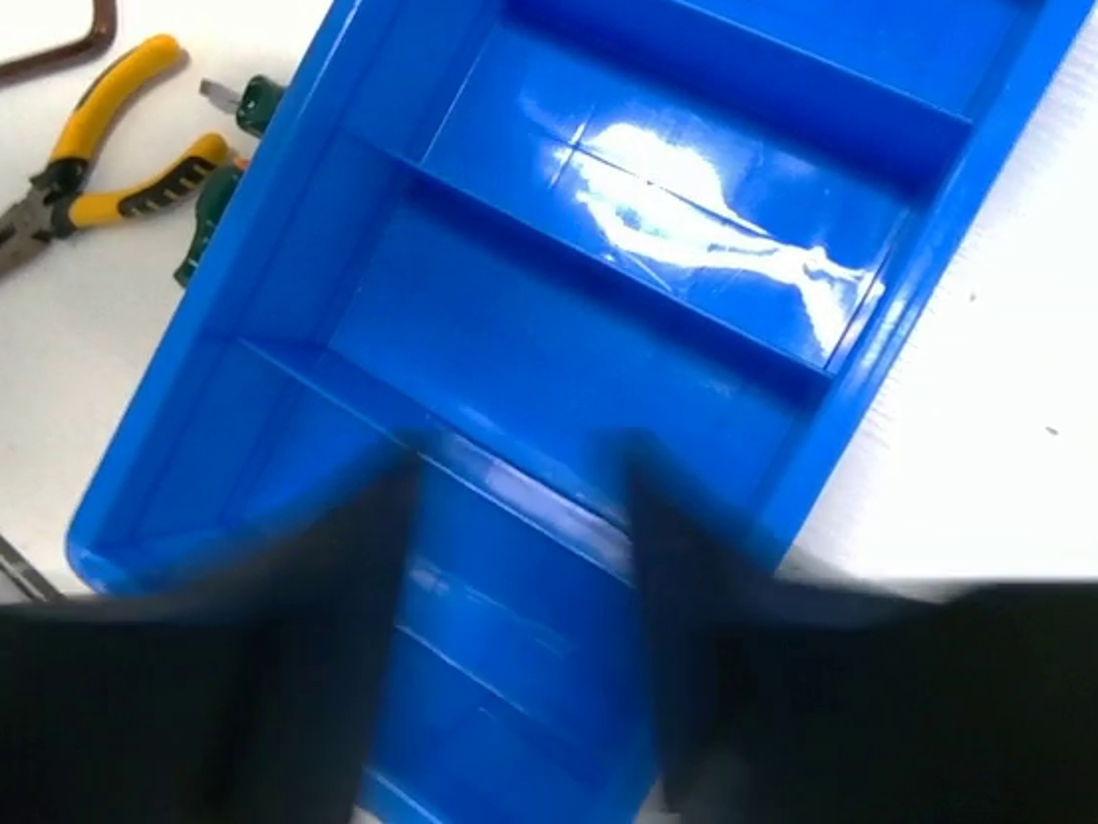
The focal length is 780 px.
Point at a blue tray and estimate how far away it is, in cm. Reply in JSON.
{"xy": [624, 153], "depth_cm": 30.2}
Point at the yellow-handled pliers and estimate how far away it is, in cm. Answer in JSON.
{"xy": [56, 209], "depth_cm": 35.9}
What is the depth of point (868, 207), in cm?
27.9
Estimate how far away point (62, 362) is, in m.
0.365
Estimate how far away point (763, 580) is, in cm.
7.9
